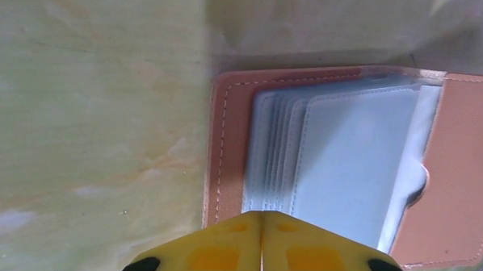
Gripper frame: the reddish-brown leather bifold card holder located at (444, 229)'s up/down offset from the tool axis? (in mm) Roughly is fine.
Around 57 millimetres down, I think.
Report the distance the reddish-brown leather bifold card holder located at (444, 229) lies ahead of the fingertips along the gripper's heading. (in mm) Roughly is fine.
I'd say 40 millimetres.
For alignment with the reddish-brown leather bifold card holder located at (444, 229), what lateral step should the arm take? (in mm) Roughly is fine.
From here, 91 millimetres to the right.
